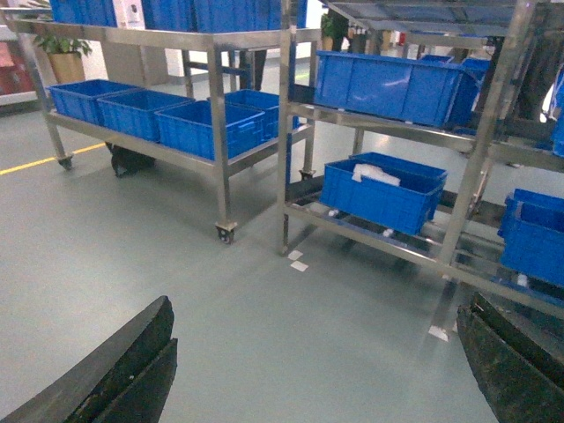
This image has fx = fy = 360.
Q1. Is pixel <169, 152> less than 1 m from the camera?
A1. no

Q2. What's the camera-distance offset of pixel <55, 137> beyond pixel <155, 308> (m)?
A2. 2.19 m

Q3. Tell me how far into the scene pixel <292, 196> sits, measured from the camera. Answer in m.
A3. 1.54 m

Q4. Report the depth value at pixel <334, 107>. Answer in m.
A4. 1.26 m

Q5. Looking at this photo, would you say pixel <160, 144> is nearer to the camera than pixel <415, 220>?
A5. no

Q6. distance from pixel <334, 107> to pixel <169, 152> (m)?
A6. 0.83 m

